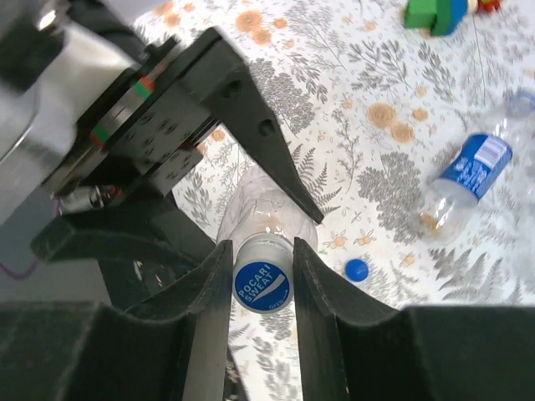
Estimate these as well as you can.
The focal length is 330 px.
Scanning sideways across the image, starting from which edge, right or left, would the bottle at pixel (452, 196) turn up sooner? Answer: Right
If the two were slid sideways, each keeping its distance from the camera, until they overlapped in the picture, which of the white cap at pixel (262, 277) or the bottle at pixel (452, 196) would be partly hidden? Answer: The bottle
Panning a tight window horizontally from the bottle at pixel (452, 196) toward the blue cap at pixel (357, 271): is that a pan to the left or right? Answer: Left
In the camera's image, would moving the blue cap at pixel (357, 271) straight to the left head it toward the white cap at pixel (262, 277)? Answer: Yes
